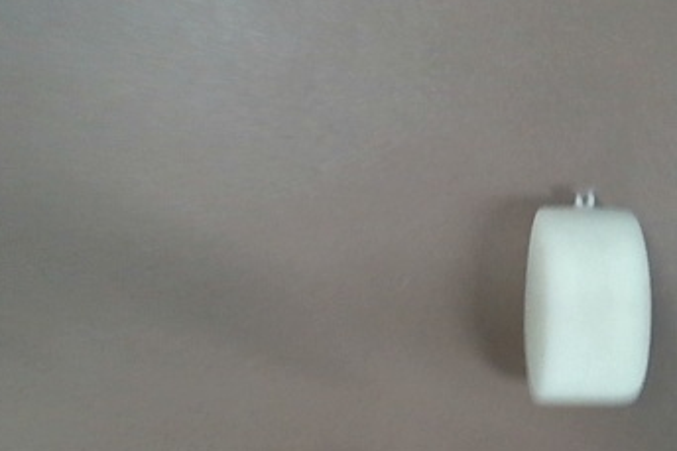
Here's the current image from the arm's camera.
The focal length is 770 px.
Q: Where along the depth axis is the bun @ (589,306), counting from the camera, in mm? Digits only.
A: 233
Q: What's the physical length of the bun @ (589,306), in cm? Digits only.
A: 7.2
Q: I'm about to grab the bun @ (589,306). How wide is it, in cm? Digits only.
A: 4.0
